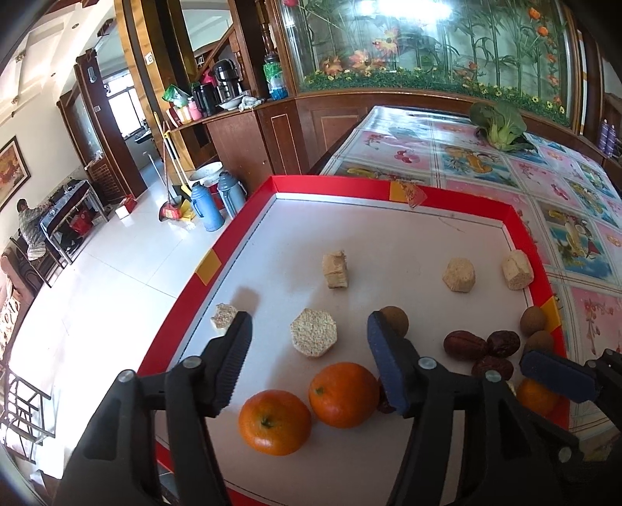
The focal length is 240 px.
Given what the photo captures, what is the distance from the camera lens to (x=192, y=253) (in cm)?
146.4

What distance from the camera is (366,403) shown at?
0.289ft

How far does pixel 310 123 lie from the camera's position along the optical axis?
1260mm

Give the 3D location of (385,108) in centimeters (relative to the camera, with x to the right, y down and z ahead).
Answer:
(20.8, -39.7, 52.9)

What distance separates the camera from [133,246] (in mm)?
1710

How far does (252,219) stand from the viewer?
0.714 feet

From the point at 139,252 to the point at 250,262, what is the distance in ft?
6.49

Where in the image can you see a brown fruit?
[395, 319]

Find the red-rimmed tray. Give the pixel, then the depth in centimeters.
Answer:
(389, 185), 20.8 centimeters

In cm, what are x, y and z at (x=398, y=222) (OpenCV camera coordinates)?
(8.2, -3.1, 20.6)

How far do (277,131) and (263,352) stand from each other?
139.8 cm

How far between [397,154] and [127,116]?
491.5cm

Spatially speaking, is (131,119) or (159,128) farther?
(131,119)

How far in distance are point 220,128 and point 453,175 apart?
4.768ft

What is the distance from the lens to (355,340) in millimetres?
136

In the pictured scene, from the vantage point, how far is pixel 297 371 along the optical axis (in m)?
0.13

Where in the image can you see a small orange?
[537, 395]

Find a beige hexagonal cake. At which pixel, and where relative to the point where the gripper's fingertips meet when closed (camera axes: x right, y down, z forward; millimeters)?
(313, 333), offset (3, 7, -4)

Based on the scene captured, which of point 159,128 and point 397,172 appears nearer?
point 397,172

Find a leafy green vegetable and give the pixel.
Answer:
(500, 125)

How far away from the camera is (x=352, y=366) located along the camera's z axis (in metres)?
0.10

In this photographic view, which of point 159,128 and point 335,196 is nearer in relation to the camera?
point 335,196
